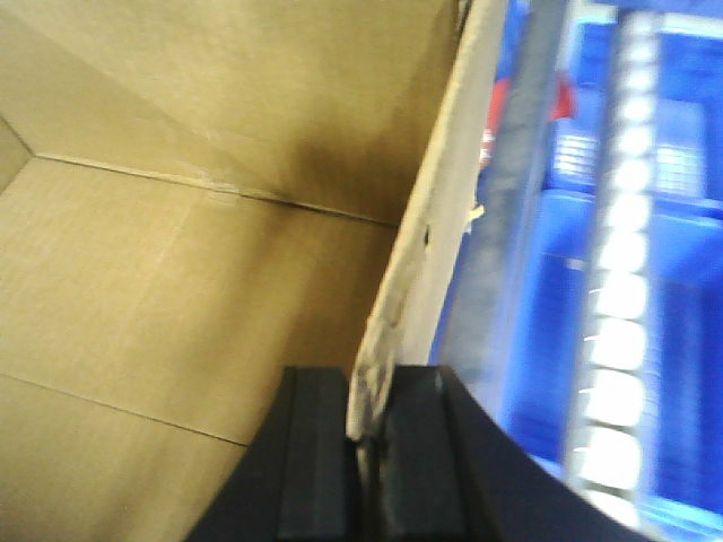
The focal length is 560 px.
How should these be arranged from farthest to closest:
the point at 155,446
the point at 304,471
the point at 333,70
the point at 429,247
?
the point at 155,446 → the point at 333,70 → the point at 429,247 → the point at 304,471

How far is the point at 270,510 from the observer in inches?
2.82

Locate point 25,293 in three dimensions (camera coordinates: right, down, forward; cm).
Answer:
(-21.0, 2.5, 35.2)

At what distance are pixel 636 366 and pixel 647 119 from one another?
0.747 feet

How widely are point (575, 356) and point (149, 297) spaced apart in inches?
10.37

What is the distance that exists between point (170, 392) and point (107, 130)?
17.2cm

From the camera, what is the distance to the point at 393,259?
0.106 m

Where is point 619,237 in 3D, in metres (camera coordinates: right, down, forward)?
(0.182, -0.010, 0.396)

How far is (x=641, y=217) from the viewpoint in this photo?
0.405 metres

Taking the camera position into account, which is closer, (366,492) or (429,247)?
(366,492)

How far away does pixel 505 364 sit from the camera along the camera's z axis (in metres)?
0.321

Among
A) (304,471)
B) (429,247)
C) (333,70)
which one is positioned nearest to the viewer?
(304,471)

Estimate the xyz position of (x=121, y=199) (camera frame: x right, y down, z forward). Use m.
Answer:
(-0.155, -0.034, 0.364)

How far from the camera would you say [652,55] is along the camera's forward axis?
501mm

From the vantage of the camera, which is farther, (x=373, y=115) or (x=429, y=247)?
(x=373, y=115)

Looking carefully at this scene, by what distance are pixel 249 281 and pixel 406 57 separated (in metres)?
0.159

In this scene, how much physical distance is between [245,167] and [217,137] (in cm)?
2.5

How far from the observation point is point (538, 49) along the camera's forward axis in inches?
17.76

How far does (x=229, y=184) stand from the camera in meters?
0.348

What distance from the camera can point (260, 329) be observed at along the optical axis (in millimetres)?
312

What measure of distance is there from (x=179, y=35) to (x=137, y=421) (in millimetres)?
199

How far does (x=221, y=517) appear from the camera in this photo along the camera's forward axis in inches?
2.72

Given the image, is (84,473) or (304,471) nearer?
(304,471)
